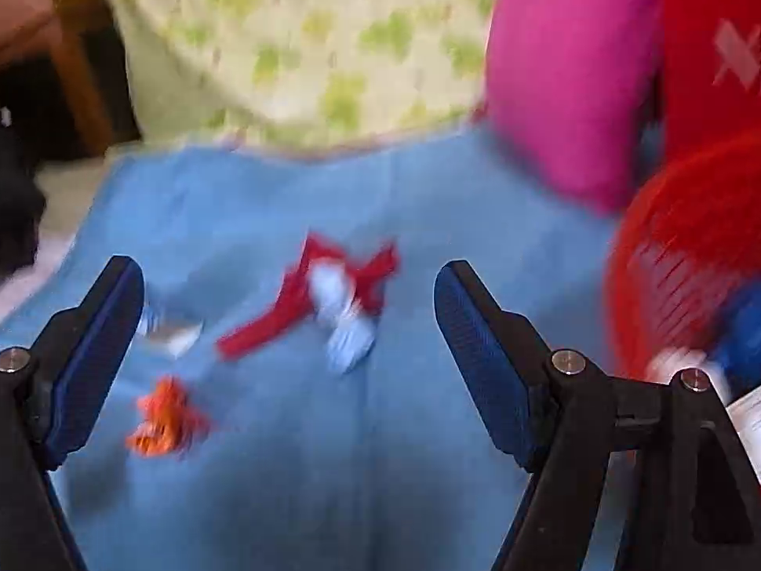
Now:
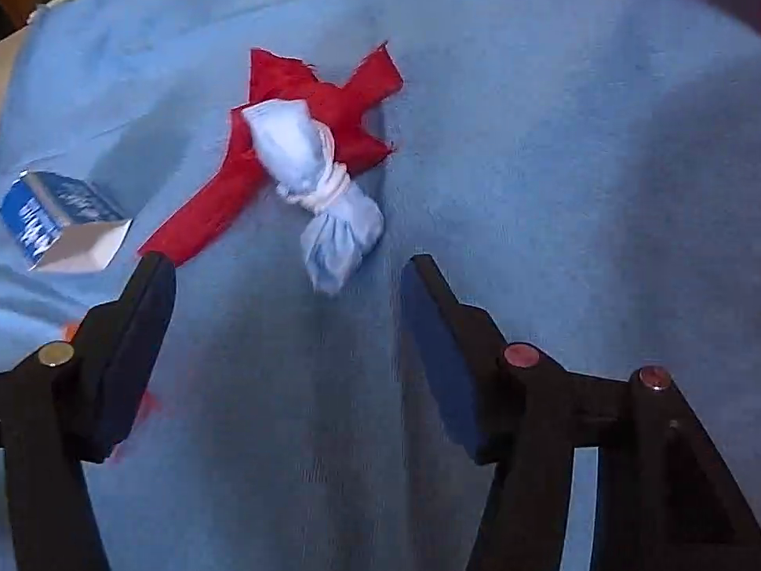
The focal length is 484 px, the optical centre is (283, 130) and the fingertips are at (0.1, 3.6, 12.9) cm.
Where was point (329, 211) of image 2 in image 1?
[346, 325]
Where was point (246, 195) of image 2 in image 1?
[291, 320]
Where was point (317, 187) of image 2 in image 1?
[344, 314]
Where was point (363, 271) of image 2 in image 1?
[360, 369]
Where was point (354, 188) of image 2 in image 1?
[363, 318]
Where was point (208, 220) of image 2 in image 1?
[261, 331]
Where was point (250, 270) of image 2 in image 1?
[288, 362]
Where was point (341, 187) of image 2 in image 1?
[354, 314]
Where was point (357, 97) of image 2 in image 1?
[372, 271]
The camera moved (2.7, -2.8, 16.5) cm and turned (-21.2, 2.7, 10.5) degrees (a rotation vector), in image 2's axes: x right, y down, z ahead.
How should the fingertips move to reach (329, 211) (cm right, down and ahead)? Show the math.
In image 1: (346, 325)
Lens distortion: too large to triangulate
Depth ≈ 19.1 cm
Right of the camera = (x − centre x) × depth / focal length = (329 − 283) × 19.1 / 484 = 1.8 cm
Down from the camera = (y − centre y) × depth / focal length = (211 − 130) × 19.1 / 484 = 3.2 cm
Offset = (right, down, depth) − fingertips = (1.8, 3.2, 19.1) − (0.1, 3.6, 12.9) = (1.7, -0.4, 6.2) cm
Between the fingers? no
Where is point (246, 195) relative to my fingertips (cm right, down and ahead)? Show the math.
In image 1: (291, 320)
Lens distortion: too large to triangulate
Depth ≈ 26.3 cm
Right of the camera = (x − centre x) × depth / focal length = (246 − 283) × 26.3 / 484 = -2.0 cm
Down from the camera = (y − centre y) × depth / focal length = (195 − 130) × 26.3 / 484 = 3.5 cm
Offset = (right, down, depth) − fingertips = (-2.0, 3.5, 26.3) − (0.1, 3.6, 12.9) = (-2.1, -0.1, 13.4) cm
Between the fingers? no
